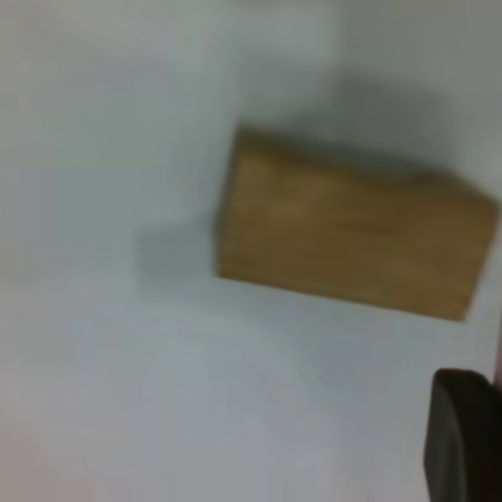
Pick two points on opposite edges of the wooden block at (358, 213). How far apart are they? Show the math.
Actual span ≈ 4.2 cm
Edge pixels: (339, 298), (371, 157)
Span in the image = √((371 - 339)² + (298 - 157)²) = 145 px
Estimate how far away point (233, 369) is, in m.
0.225
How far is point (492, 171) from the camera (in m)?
0.204
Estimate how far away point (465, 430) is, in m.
0.102
